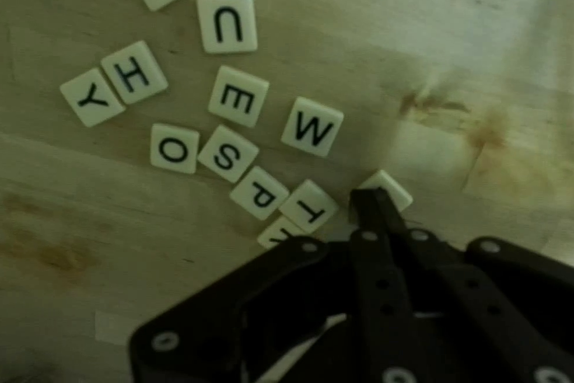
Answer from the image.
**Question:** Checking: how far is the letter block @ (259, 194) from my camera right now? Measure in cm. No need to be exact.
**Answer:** roughly 18 centimeters

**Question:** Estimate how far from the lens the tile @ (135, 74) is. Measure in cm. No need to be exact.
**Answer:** roughly 16 centimeters

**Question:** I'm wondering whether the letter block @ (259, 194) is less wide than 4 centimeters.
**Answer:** yes

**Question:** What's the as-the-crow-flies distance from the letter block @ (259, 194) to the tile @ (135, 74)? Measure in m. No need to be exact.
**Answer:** roughly 0.07 meters

